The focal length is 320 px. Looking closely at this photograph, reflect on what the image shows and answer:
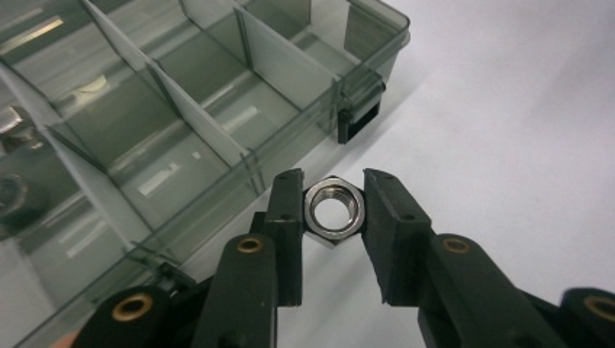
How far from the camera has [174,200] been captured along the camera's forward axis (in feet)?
0.487

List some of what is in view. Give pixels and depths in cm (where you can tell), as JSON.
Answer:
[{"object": "smoky clear compartment box", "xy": [218, 123]}, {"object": "steel hex nut", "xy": [332, 212], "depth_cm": 14.3}]

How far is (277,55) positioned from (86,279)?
5.12 inches

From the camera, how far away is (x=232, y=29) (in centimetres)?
15.1

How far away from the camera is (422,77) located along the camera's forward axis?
182mm

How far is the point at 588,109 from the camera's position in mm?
173

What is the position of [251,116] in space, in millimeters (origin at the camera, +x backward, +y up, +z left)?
(-168, 31, 30)

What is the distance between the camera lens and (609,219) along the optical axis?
0.482 ft

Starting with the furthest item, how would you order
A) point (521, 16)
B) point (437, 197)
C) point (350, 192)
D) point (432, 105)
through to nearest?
point (521, 16)
point (432, 105)
point (437, 197)
point (350, 192)

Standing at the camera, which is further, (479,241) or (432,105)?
(432,105)

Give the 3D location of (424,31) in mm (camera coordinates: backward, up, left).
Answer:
(-198, 91, -74)

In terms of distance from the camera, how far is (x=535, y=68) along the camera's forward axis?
18.6 centimetres

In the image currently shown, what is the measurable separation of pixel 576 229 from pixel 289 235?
14.8 centimetres

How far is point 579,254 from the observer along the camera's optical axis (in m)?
0.140

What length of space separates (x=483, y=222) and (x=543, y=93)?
92mm

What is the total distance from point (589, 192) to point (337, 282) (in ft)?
0.432

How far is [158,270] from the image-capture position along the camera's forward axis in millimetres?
108

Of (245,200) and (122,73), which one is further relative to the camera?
(122,73)
